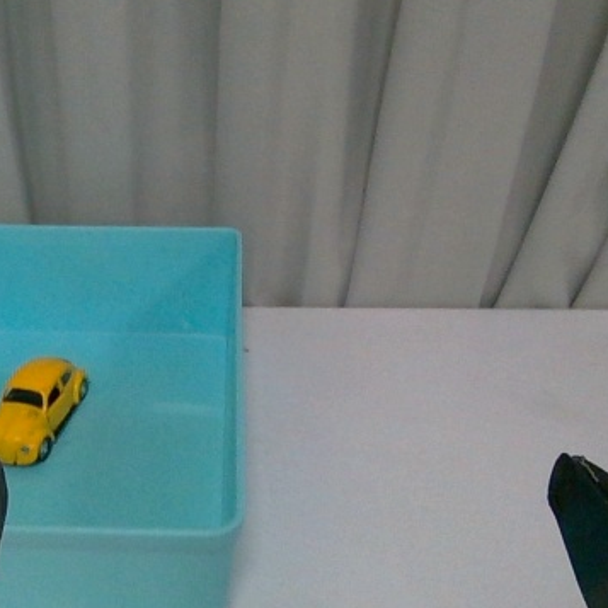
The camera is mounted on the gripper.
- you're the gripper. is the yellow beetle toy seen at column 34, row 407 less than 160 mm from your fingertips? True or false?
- false
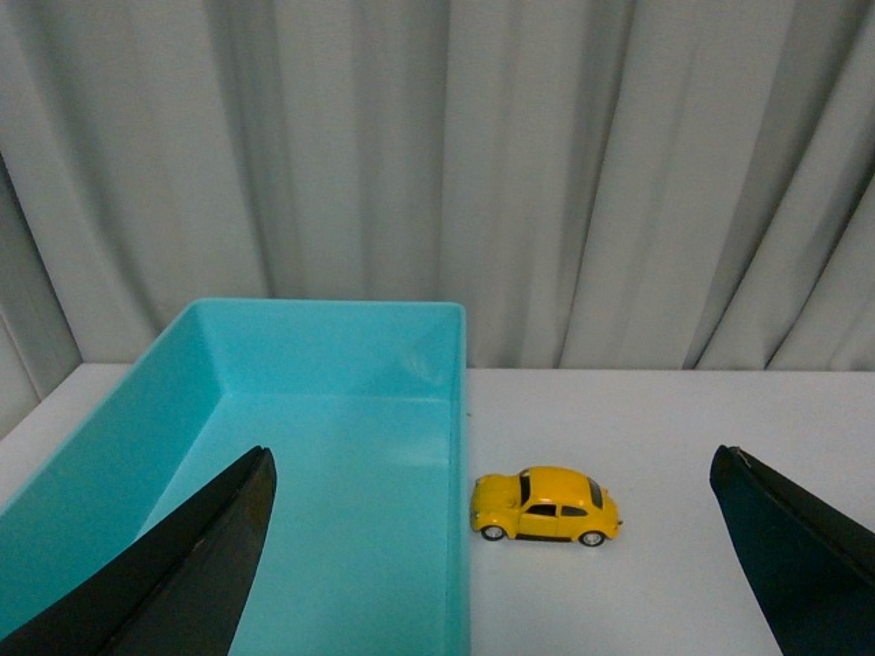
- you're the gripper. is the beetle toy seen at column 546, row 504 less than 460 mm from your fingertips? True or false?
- true
